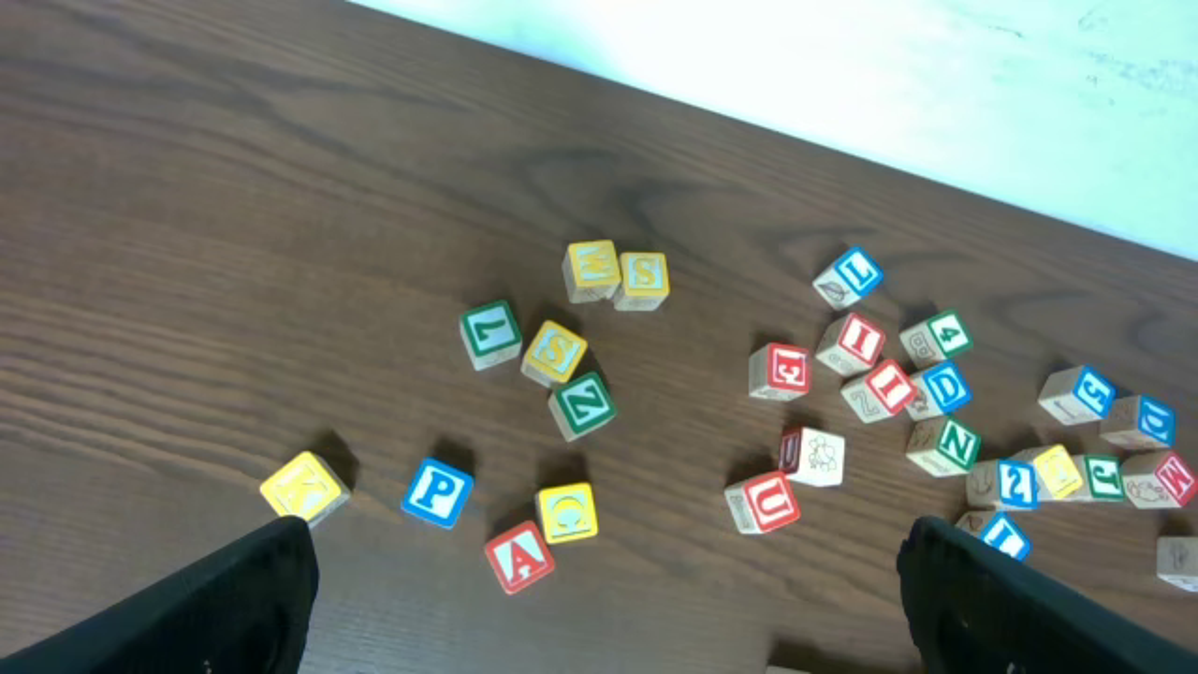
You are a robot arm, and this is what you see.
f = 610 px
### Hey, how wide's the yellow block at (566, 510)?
~2.9 cm

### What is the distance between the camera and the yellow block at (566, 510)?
~34.2 cm

